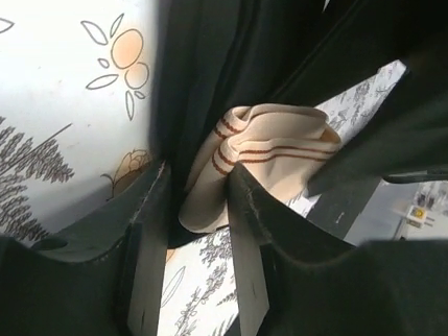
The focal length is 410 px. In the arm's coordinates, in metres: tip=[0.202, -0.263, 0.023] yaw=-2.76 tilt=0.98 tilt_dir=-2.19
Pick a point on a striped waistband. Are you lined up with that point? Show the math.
Striped waistband: pixel (266, 140)
Going straight down, the gripper lands at: (196, 169)
Gap right in the picture ≈ 0.027 m
Gap up in the picture ≈ 0.005 m
Picture right, in the arm's axes = (cos(yaw), sin(yaw)) = (cos(-2.76), sin(-2.76)) = (-0.928, -0.372)
Picture up, in the arm's axes = (-sin(yaw), cos(yaw)) = (0.372, -0.928)
Move = gap right × picture right + gap up × picture up = 0.027 × (-0.928, -0.372) + 0.005 × (0.372, -0.928) = (-0.023, -0.015) m
New position = tip + move = (0.202, -0.263) + (-0.023, -0.015) = (0.179, -0.278) m
Distance to move = √((-0.023)² + (-0.015)²) = 0.027 m
Lined up (within 0.02 m)? 0.027 ≥ 0.02, so no
